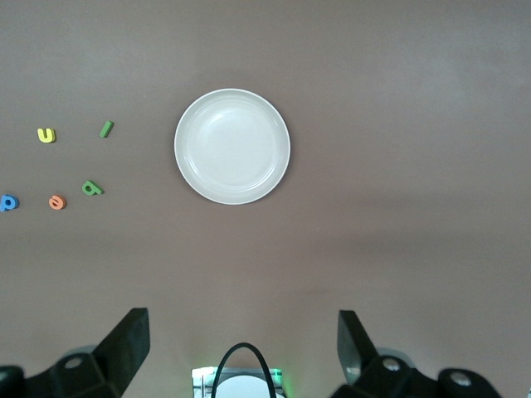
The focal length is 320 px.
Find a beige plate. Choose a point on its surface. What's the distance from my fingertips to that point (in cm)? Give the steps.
Where the fingertips would meet: at (246, 317), depth ≈ 16.4 cm
Beige plate: at (232, 146), depth ≈ 57.2 cm
Forward = object depth - fingertip depth = 57.2 - 16.4 = 40.8 cm
Right of the fingertips ≈ -5.1 cm
Down from the fingertips ≈ -15.6 cm
Straight-line distance = √(forward² + right² + down²) = √(40.8² + (-5.1)² + (-15.6)²) = 44.0 cm
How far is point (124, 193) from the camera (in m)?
0.595
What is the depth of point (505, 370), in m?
0.705
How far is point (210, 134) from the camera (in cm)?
56.6
